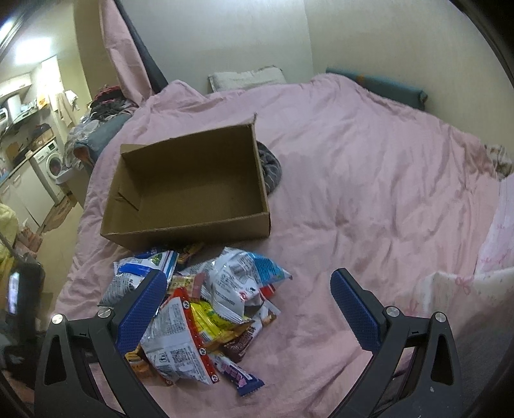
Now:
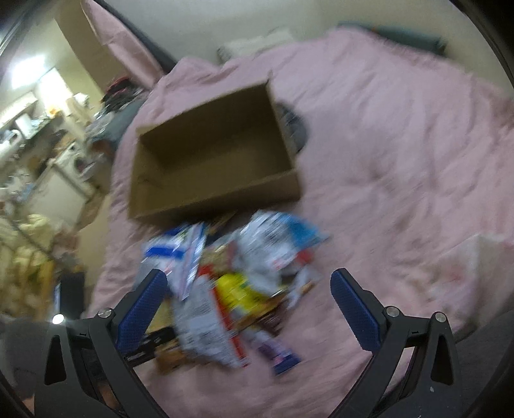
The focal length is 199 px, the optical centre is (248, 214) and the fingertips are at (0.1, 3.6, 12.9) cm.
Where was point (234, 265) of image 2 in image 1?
[203, 293]
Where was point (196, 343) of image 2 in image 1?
[168, 360]
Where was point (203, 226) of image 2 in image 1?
[174, 254]
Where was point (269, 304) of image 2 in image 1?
[235, 331]
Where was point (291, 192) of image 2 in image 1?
[260, 231]
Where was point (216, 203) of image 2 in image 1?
[188, 233]
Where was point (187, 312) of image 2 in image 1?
[159, 331]
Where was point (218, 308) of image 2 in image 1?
[191, 327]
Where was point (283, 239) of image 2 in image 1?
[250, 273]
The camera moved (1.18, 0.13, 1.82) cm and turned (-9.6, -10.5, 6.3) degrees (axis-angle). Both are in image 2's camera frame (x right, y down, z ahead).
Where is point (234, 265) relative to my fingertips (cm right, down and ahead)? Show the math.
Same point in image 1: (203, 293)
Lens distortion: too large to triangulate
Depth by eye ≈ 20.6 cm
Right of the camera ≈ -1.5 cm
Down from the camera ≈ 5.5 cm
Offset = (right, down, depth) - fingertips = (-1.5, 5.5, 20.6) - (0.1, 3.6, 12.9) = (-1.6, 1.9, 7.7) cm
Would the fingertips close on that exact spot? no
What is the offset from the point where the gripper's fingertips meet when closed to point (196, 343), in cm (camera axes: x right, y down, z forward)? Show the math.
Same point in image 1: (168, 360)
Lens distortion: too large to triangulate
Depth by eye ≈ 14.7 cm
Right of the camera ≈ -4.8 cm
Down from the camera ≈ 11.6 cm
Offset = (right, down, depth) - fingertips = (-4.8, 11.6, 14.7) - (0.1, 3.6, 12.9) = (-4.9, 8.0, 1.8) cm
Would the fingertips close on that exact spot? no
